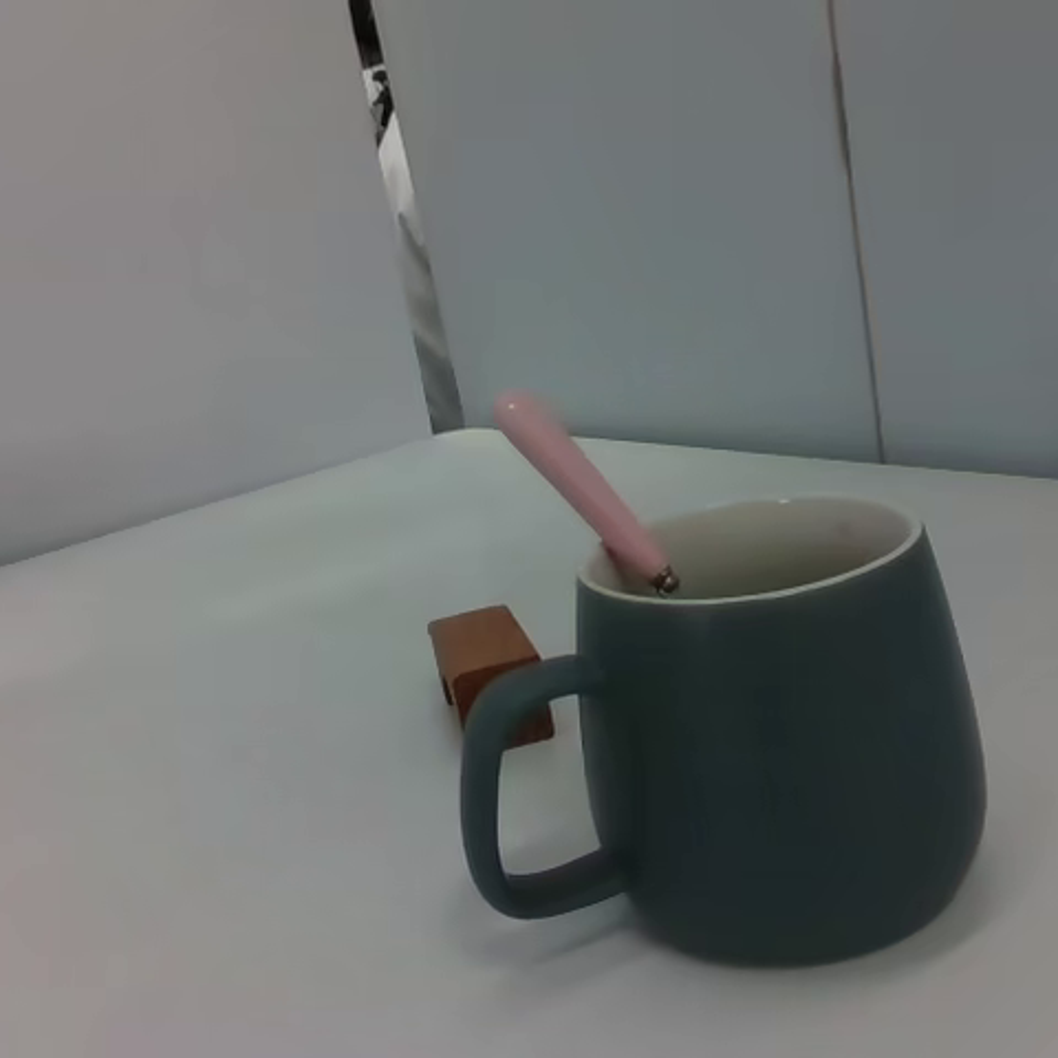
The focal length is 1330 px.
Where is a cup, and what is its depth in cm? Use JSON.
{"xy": [783, 750], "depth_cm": 27.5}
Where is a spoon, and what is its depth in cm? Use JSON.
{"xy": [580, 490], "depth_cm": 32.0}
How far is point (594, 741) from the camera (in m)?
0.306
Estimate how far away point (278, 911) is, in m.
0.360
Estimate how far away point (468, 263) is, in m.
0.940
